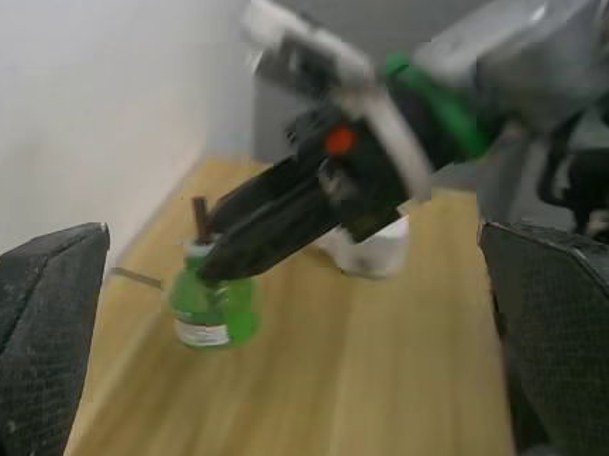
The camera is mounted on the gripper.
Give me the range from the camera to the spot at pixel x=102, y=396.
0.334m
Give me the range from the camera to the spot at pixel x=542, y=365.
0.086m
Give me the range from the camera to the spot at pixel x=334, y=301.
0.423m
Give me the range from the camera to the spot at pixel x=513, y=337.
0.093m
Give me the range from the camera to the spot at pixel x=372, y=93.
0.234m
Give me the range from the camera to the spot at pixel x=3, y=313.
0.065m
